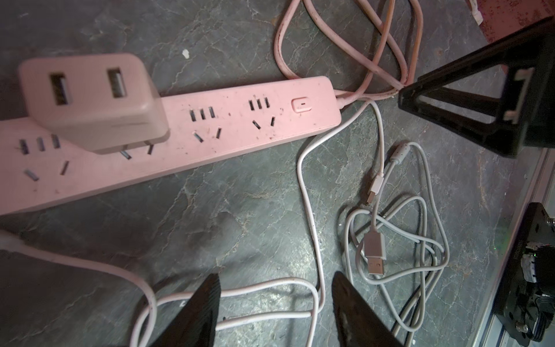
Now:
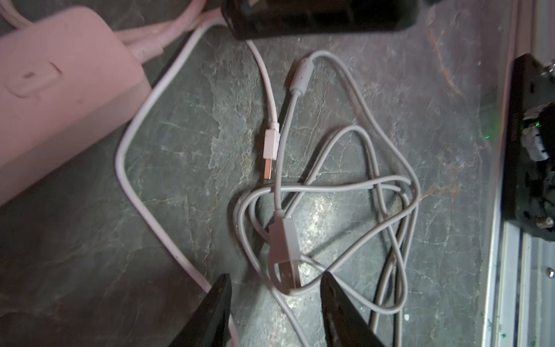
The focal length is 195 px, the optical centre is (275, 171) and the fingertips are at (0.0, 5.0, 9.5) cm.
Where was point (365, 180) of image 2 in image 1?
[418, 235]
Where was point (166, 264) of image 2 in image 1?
[300, 227]
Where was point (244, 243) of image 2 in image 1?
[345, 237]
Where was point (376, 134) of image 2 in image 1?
[430, 209]
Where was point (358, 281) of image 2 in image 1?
[393, 298]
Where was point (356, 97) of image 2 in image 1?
[426, 180]
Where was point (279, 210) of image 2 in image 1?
[374, 227]
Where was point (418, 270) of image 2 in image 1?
[429, 314]
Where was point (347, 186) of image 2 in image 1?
[406, 232]
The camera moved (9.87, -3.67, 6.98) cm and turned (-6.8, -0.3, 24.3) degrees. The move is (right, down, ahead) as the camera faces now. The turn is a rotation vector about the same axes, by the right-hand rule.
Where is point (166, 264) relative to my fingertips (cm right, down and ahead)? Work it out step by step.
In image 1: (300, 227)
Lens distortion: small
Corrected for the turn = (300, 227) rotated by (6.8, 0.3, -24.3) degrees = (316, 188)
Shift in x = 316 − 166 = 150 px
Pixels from centre = 316 − 275 = 41 px
Depth = (focal length × move right − pixels from centre × move ahead) ÷ shift = (195 × 9.87 − 41 × 6.98) ÷ 150 = (1924.65 − 286.18) ÷ 150 = 1638.47 ÷ 150 = 10.9 cm
Right of the camera ≈ -6.1 cm
Down from the camera ≈ 4.8 cm
From the fingertips = (right, down, depth) − fingertips = (-6.1, 4.8, 10.9) − (0.0, 5.0, 9.5) = (-6.1, -0.2, 1.4) cm
Would closing now pinch that exact spot? no
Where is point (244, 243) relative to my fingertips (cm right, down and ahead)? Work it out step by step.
In image 1: (345, 237)
Lens distortion: small
Corrected for the turn = (345, 237) rotated by (6.8, 0.3, -24.3) degrees = (360, 179)
Shift in x = 360 − 244 = 116 px
Pixels from centre = 360 − 275 = 85 px
Depth = (focal length × move right − pixels from centre × move ahead) ÷ shift = (195 × 9.87 − 85 × 6.98) ÷ 116 = (1924.65 − 593.3) ÷ 116 = 1331.35 ÷ 116 = 11.5 cm
Right of the camera ≈ -1.8 cm
Down from the camera ≈ 4.0 cm
From the fingertips = (right, down, depth) − fingertips = (-1.8, 4.0, 11.5) − (0.0, 5.0, 9.5) = (-1.8, -1.0, 2.0) cm
Would closing now pinch that exact spot? no
